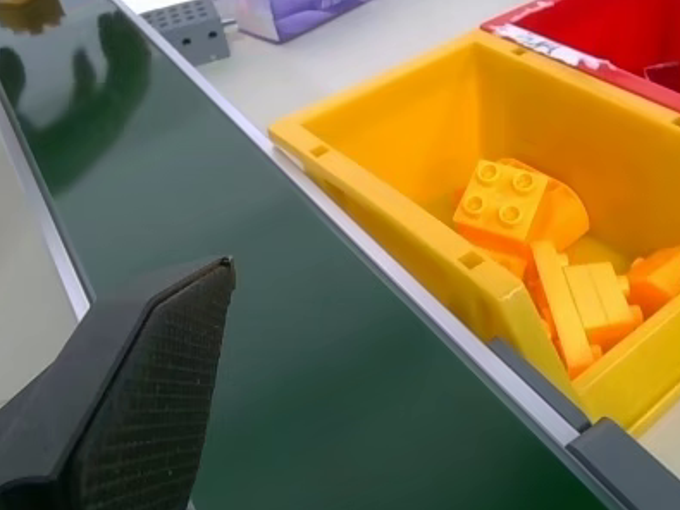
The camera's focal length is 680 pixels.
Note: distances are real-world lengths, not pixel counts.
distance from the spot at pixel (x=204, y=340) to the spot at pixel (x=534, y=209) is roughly twenty centimetres
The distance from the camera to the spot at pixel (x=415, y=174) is thirty-three centimetres.
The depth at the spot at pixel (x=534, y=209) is twenty-seven centimetres.
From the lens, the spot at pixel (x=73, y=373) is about seven centimetres away.
